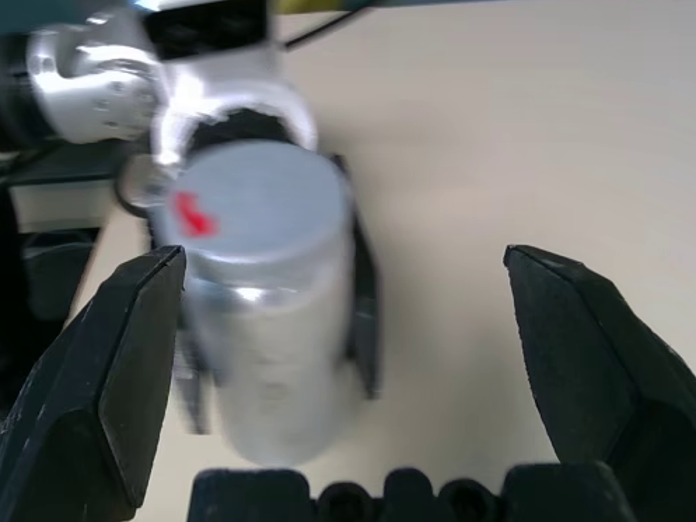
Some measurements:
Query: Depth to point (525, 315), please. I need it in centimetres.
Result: 11.5
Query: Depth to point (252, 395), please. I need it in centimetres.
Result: 17.7
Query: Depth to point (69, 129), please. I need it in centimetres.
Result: 24.6
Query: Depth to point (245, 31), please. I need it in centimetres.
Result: 18.5
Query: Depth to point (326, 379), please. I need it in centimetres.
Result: 18.6
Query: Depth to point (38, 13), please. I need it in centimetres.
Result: 98.2
